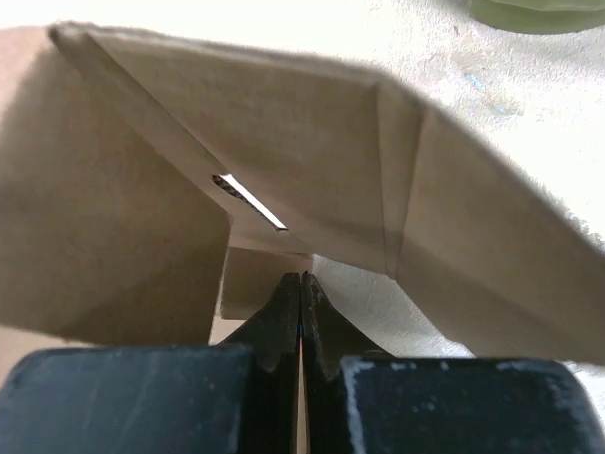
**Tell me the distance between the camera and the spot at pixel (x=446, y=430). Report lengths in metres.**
0.029

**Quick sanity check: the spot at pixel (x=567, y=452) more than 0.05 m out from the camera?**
no

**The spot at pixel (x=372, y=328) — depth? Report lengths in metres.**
0.156

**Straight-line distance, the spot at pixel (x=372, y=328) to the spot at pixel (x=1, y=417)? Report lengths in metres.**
0.138

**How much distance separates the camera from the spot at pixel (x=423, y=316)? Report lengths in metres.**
0.153

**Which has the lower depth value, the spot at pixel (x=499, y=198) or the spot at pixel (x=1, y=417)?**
spot at pixel (x=1, y=417)

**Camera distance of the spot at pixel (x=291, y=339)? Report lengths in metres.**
0.085

